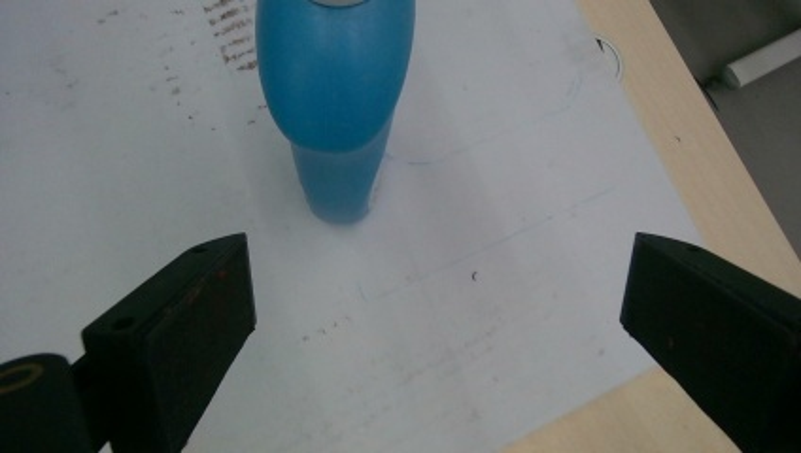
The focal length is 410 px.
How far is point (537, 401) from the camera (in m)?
0.279
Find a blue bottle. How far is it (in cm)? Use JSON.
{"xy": [331, 42], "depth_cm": 12.3}
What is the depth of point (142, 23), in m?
0.296
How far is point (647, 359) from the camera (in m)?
0.294
